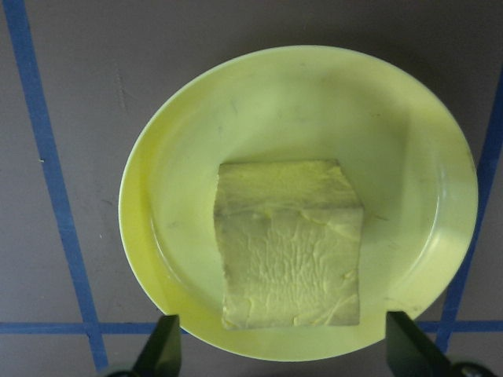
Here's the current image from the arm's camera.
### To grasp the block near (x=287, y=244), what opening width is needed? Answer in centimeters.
about 5.7 centimeters

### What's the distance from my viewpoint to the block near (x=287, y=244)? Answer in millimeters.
about 147 millimeters

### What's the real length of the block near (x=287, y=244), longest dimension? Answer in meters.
about 0.081 meters

